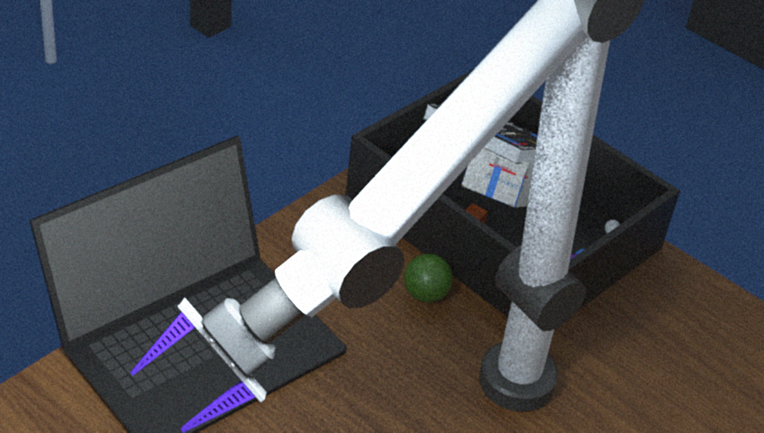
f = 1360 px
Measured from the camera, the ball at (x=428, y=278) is 1.9 m away.
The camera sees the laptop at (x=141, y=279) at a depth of 1.9 m.
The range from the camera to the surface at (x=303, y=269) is 1.4 m.
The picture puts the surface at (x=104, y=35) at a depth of 3.7 m.
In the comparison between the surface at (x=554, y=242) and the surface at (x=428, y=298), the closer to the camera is the surface at (x=554, y=242).
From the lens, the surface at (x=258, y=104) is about 3.5 m away.
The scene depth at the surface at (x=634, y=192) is 2.1 m.
